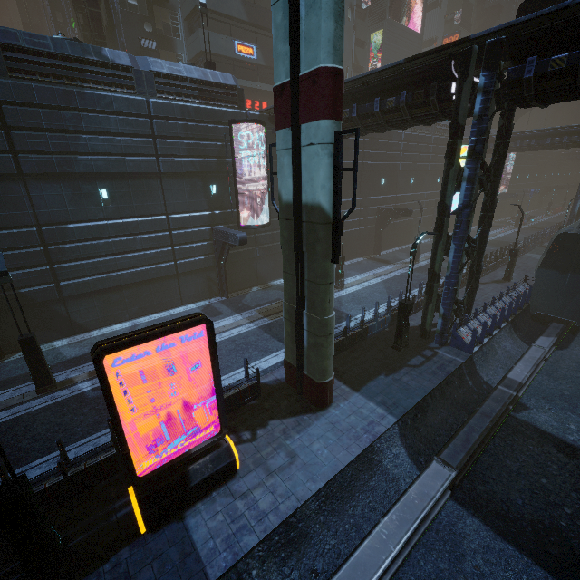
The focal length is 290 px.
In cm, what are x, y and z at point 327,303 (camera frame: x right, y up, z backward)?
(118, -41, -907)

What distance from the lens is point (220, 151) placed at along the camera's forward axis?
18.2m

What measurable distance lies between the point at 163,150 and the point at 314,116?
40.3 ft

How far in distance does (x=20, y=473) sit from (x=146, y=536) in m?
4.73

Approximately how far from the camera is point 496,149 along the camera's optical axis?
12.6m

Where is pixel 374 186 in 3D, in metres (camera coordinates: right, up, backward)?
(8.40, 10.29, -28.75)

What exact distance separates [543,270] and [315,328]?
15258 millimetres

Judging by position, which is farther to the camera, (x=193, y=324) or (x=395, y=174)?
(x=395, y=174)

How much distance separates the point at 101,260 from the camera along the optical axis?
15750 mm

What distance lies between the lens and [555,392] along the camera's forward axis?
12469 millimetres

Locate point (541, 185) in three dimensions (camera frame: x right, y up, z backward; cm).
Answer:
(5509, 2293, -6353)

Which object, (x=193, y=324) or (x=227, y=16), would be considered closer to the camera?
(x=193, y=324)

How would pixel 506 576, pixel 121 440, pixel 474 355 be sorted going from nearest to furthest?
pixel 121 440
pixel 506 576
pixel 474 355

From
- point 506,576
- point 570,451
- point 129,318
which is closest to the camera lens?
point 506,576

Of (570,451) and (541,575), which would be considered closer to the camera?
(541,575)

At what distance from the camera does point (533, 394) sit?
12.4 meters

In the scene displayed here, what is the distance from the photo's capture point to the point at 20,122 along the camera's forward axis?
1255 centimetres

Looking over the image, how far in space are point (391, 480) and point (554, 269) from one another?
49.6 ft

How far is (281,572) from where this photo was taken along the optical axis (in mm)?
6695

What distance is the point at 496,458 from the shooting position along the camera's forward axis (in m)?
9.68

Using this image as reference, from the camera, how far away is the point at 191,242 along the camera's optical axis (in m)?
18.7

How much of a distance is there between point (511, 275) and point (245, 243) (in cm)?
2029

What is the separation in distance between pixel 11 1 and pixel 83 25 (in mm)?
98329
